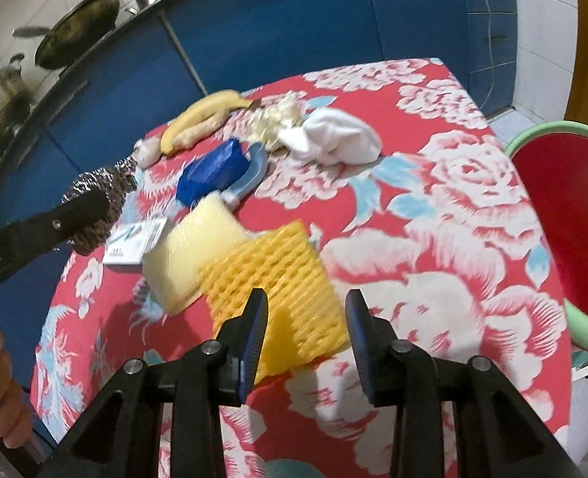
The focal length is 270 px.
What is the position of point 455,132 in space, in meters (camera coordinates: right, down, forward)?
(0.145, -0.095, 0.195)

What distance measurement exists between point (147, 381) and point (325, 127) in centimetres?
17.2

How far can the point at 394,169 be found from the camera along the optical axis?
0.639 ft

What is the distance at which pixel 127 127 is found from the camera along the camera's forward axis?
1.653 ft

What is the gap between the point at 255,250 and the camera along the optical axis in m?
0.151

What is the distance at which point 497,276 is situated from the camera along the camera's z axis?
0.405 ft

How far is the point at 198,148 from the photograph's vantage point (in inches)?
13.10

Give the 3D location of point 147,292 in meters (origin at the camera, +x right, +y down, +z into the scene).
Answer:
(-0.132, 0.049, 0.213)

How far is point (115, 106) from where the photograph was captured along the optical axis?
0.456m

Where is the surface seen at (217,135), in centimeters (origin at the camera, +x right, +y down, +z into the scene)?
(-10.6, -13.9, 33.4)

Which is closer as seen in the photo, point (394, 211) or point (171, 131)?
point (394, 211)

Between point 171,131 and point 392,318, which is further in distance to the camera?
point 171,131

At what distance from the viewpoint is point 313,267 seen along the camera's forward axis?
0.479ft

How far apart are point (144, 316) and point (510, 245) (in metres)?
0.281

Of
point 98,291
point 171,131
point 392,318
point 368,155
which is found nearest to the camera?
point 392,318

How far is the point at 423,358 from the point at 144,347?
0.203 m

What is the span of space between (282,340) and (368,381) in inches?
2.80

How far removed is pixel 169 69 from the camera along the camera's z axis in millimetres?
454

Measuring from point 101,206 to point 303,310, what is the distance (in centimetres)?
13.3

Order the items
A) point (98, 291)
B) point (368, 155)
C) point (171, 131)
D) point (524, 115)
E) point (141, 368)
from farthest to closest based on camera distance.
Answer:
point (524, 115)
point (171, 131)
point (98, 291)
point (368, 155)
point (141, 368)

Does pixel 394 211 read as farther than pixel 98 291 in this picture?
No

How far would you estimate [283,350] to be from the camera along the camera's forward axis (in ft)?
0.436

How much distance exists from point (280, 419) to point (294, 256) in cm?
9.4
